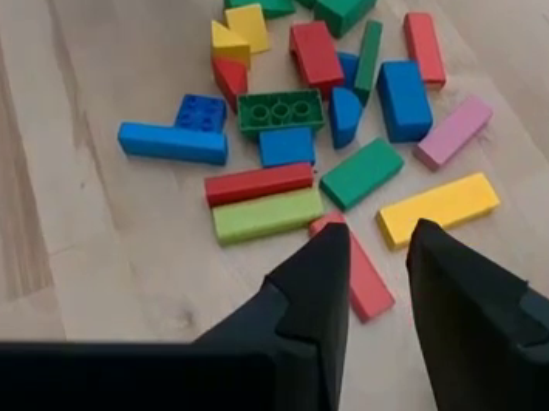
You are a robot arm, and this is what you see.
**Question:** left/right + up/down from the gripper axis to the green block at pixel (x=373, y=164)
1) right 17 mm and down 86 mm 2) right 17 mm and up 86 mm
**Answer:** 1

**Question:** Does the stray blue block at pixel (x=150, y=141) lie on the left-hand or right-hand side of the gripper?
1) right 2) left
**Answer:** 2

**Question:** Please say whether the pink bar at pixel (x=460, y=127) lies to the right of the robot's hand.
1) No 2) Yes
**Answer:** 2

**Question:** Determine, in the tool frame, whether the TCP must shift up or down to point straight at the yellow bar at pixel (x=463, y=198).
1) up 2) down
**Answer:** 2

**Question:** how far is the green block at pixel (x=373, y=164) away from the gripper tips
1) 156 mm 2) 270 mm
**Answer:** 2

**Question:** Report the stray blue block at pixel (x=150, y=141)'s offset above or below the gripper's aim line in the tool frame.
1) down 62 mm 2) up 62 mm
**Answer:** 1

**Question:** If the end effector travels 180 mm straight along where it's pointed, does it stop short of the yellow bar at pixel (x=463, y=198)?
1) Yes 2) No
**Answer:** 1

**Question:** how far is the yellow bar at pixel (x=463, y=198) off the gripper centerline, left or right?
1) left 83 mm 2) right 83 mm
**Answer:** 2

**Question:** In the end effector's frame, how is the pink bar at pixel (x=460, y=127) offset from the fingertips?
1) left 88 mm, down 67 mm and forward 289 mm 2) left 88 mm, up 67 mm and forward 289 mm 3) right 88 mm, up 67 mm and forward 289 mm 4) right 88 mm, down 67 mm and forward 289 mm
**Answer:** 4

